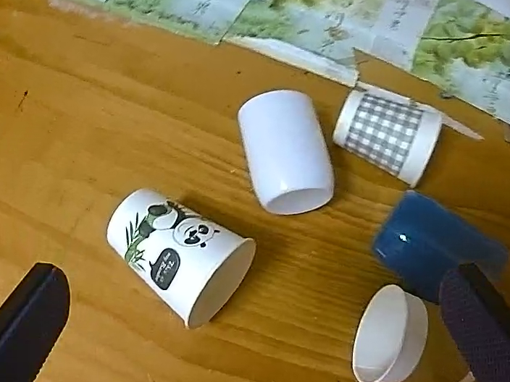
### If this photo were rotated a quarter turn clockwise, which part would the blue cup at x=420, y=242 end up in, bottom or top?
bottom

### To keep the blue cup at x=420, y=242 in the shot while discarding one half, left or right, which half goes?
left

